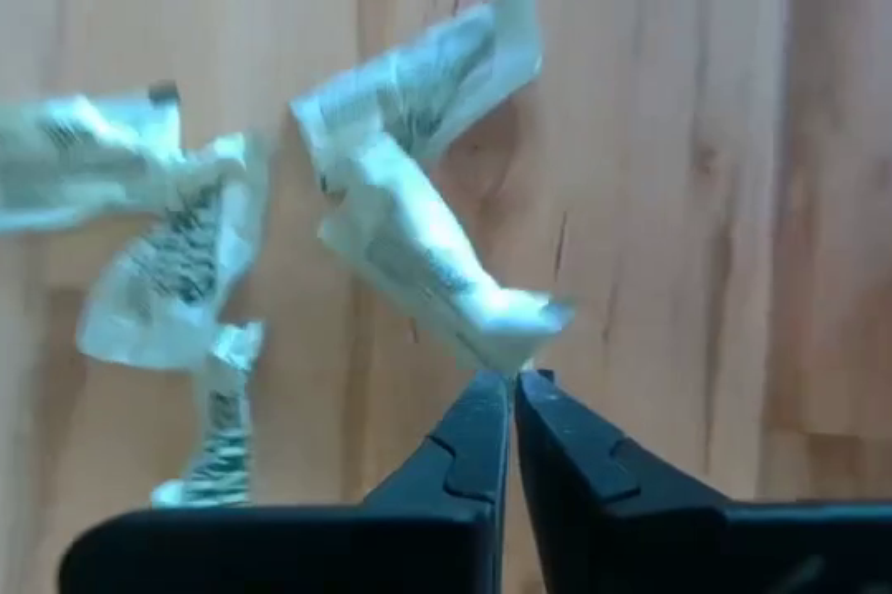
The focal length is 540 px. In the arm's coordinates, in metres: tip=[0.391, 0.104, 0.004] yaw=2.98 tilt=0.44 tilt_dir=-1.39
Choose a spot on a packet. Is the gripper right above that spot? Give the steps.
Packet: at (53, 162)
Spot straight below the gripper: (521, 383)
Error right in the picture: about -0.115 m
Error up in the picture: about 0.053 m
Picture right, in the arm's axes = (cos(yaw), sin(yaw)) = (cos(2.98), sin(2.98)) = (-0.987, 0.161)
Picture up, in the arm's axes = (-sin(yaw), cos(yaw)) = (-0.161, -0.987)
Move = error right * picture right + error up * picture up = -0.115 * (-0.987, 0.161) + 0.053 * (-0.161, -0.987) = (0.105, -0.071) m
New position = tip + move = (0.391, 0.104) + (0.105, -0.071) = (0.496, 0.033) m
Length of the move = sqrt(0.105^2 + (-0.071)^2) = 0.127 m
Lined up (within 0.02 m)? 0.127 >= 0.02, so no
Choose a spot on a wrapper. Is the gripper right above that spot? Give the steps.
Wrapper: at (161, 294)
Spot straight below the gripper: (521, 383)
Error right in the picture: about -0.084 m
Error up in the picture: about 0.021 m
Picture right, in the arm's axes = (cos(yaw), sin(yaw)) = (cos(2.98), sin(2.98)) = (-0.987, 0.161)
Picture up, in the arm's axes = (-sin(yaw), cos(yaw)) = (-0.161, -0.987)
Move = error right * picture right + error up * picture up = -0.084 * (-0.987, 0.161) + 0.021 * (-0.161, -0.987) = (0.080, -0.034) m
New position = tip + move = (0.391, 0.104) + (0.080, -0.034) = (0.471, 0.070) m
Length of the move = sqrt(0.080^2 + (-0.034)^2) = 0.087 m
Lined up (within 0.02 m)? 0.087 >= 0.02, so no
